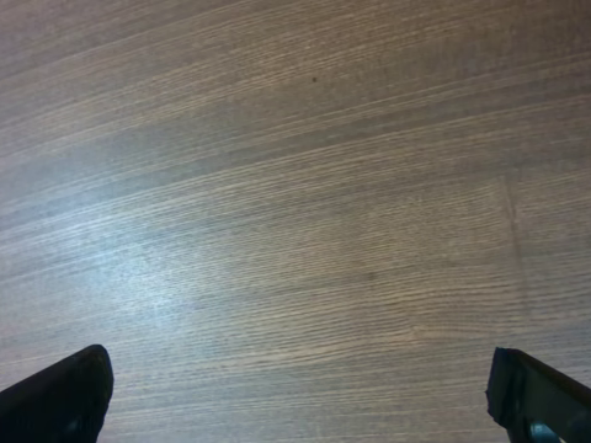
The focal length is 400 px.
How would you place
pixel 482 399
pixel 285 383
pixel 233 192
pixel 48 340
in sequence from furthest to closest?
pixel 48 340 → pixel 233 192 → pixel 285 383 → pixel 482 399

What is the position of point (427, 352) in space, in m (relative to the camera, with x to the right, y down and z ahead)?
(0.089, 0.088, 0.266)

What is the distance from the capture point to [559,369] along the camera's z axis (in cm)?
24.6

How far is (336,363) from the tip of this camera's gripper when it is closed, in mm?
197

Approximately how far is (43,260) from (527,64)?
15.93 inches

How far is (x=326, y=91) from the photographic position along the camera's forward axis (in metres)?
0.297

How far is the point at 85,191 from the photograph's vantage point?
33.8 centimetres

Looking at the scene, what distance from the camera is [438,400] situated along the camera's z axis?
0.262 metres

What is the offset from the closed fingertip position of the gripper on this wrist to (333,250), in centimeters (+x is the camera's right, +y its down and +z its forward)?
(2.5, -1.4, 19.1)

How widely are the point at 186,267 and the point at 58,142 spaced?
0.164m

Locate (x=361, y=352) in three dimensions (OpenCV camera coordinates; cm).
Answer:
(4.6, 9.1, 27.6)

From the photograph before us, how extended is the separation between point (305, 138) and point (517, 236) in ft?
0.529

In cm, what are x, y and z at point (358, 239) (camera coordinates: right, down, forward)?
(4.5, 1.3, 28.2)

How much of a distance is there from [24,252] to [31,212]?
35 millimetres

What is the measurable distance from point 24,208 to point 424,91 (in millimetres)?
345

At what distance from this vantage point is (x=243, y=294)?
29.9cm

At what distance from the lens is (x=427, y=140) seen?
27.7 centimetres

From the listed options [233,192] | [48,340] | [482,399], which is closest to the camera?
[482,399]

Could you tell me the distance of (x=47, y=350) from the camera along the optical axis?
33.4cm

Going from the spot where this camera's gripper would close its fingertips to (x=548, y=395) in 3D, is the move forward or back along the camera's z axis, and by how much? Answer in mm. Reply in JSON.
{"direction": "back", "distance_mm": 21}

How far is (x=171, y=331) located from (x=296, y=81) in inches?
8.42

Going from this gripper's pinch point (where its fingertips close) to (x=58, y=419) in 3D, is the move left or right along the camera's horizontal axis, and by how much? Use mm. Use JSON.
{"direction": "left", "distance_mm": 47}

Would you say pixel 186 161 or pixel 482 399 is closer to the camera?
pixel 482 399

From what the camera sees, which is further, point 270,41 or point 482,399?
point 270,41

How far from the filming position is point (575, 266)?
24.9 centimetres

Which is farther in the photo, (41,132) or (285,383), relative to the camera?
(41,132)

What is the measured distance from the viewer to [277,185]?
0.982ft
